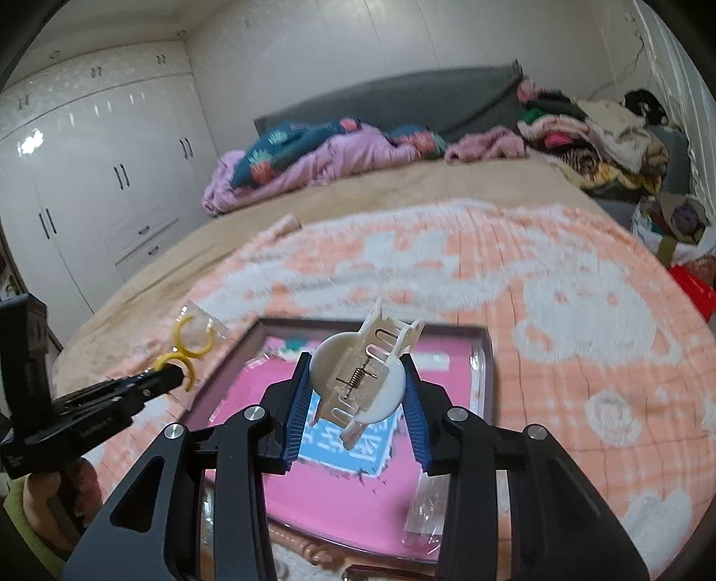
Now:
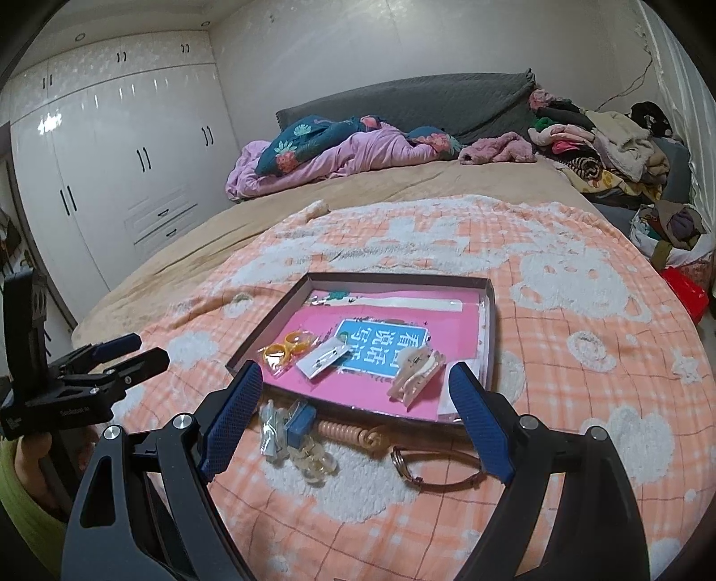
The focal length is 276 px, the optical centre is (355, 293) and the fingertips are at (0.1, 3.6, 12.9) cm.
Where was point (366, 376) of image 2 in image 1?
[319, 468]
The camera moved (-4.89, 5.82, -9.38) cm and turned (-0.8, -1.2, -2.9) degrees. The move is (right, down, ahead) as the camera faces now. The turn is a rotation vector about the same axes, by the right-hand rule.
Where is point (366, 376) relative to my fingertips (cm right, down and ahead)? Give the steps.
Same point in image 1: (319, 468)
Lens distortion: too large to triangulate
Depth: about 31.0 cm
Right of the camera: about 1.2 cm
Down from the camera: about 9.6 cm
From the fingertips = (right, down, depth) - fingertips = (1.2, 9.6, 31.0) - (0.1, 3.6, 12.9) = (1.1, 6.0, 18.1) cm
Between the fingers? no
